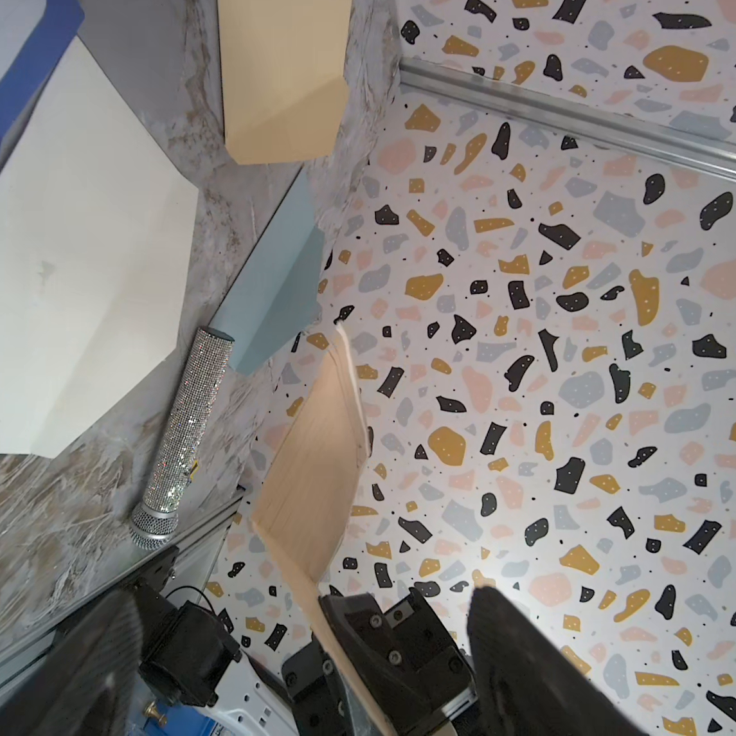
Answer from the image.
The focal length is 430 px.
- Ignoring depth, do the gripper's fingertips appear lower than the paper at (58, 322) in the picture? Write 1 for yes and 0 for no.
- 1
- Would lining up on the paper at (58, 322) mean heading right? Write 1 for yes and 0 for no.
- 0
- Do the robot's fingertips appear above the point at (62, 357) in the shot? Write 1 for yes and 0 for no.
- 0
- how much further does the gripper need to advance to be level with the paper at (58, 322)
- roughly 20.2 centimeters
